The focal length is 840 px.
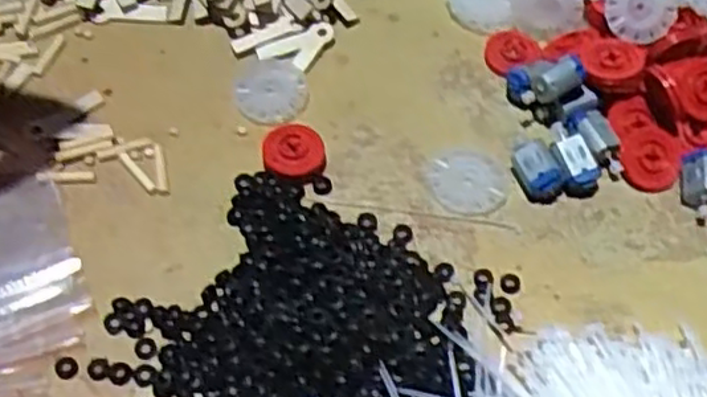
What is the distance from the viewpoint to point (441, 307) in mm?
400

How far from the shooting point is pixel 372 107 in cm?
46.7

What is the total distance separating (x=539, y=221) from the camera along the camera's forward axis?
17.11 inches

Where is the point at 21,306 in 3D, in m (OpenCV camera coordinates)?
(-0.158, 0.052, 0.401)

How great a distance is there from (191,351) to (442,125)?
18.3cm

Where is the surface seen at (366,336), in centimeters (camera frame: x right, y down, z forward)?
(0.6, 6.1, 37.5)

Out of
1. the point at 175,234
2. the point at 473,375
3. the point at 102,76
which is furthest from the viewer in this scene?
the point at 102,76

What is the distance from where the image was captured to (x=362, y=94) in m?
0.47

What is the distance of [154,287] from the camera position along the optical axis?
0.40 metres

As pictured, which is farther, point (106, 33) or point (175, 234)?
point (106, 33)

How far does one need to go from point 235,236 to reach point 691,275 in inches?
9.00

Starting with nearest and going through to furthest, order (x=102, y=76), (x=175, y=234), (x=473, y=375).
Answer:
1. (x=473, y=375)
2. (x=175, y=234)
3. (x=102, y=76)

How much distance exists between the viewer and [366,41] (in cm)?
49.6

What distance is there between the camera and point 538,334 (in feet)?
1.31

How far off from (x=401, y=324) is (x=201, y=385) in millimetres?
94

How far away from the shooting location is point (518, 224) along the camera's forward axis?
43.3 centimetres

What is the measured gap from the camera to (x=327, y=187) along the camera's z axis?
1.437 feet

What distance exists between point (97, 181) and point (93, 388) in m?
0.11

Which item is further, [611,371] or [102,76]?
[102,76]

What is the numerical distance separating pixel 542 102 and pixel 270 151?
0.15 m

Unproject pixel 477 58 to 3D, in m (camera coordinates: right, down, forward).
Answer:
(0.071, -0.081, 0.486)

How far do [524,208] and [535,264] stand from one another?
33 millimetres

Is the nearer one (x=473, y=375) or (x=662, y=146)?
(x=473, y=375)
